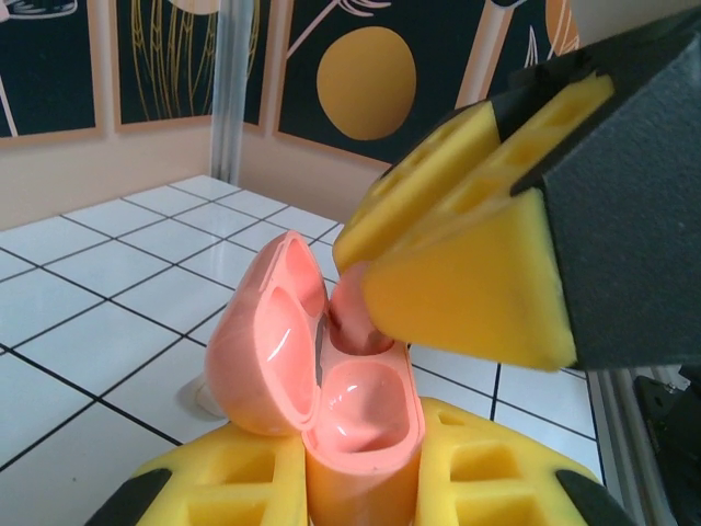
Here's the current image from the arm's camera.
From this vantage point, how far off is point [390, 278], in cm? 8.4 cm
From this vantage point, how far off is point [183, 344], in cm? 41.6 cm
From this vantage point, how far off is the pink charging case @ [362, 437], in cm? 7.5 cm
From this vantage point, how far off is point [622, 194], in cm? 6.8 cm
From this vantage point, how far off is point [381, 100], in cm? 72.7 cm
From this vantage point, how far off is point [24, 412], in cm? 31.9 cm
